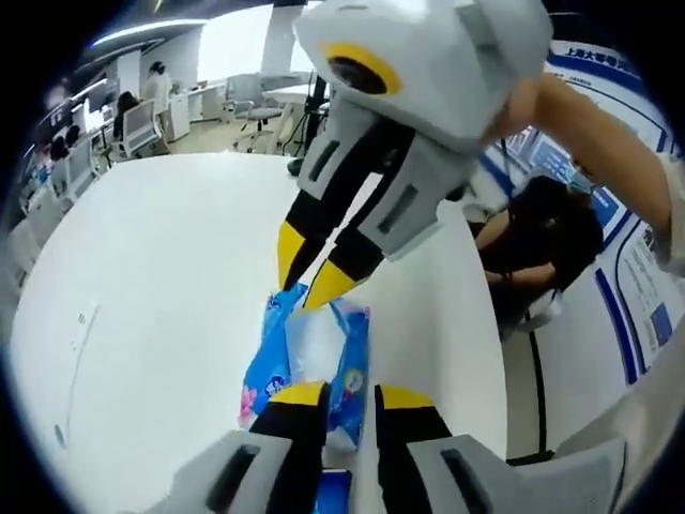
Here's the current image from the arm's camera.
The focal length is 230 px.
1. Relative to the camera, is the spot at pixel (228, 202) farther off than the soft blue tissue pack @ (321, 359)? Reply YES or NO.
YES
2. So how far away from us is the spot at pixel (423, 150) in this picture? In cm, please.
8.4 cm
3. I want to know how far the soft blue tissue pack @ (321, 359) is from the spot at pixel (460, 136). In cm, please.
15.1 cm
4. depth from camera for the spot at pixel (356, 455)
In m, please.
0.157 m
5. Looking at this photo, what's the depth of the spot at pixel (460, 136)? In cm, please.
6.1 cm
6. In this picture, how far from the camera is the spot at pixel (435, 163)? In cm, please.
8.5 cm
